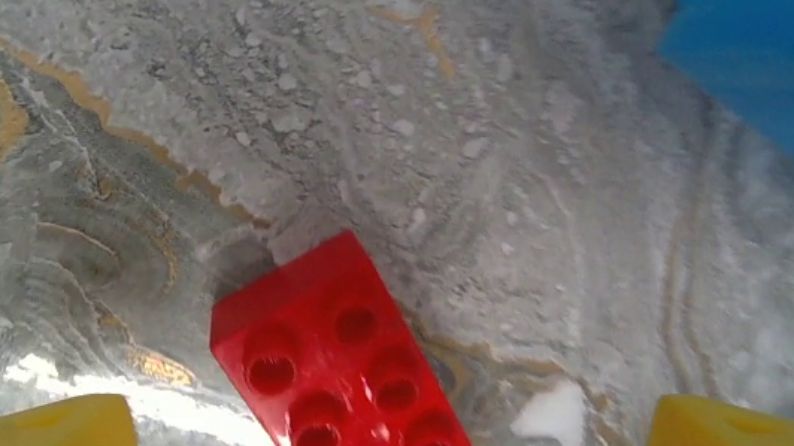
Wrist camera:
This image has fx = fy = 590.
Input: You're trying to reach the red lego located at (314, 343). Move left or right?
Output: To reach the red lego located at (314, 343), the hand has to go left.
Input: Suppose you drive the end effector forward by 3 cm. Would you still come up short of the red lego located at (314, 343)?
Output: no
